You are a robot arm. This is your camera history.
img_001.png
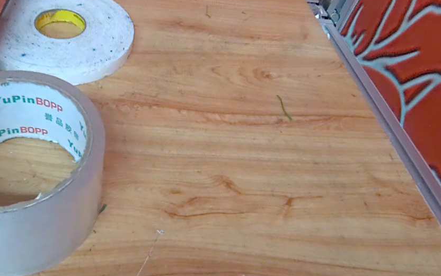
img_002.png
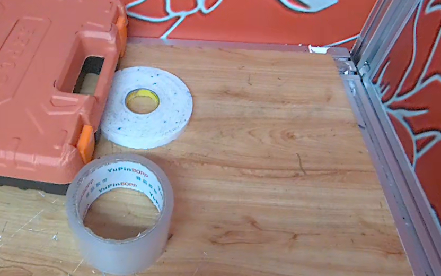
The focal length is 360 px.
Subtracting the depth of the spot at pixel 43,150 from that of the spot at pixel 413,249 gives 3.5in.
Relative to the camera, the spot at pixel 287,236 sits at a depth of 14.2in.
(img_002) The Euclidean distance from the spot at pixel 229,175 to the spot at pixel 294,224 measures 3.2in.
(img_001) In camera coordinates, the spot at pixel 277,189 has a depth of 9.9in.
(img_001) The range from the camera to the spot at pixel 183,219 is 8.3in.
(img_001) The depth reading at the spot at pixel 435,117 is 15.0in.
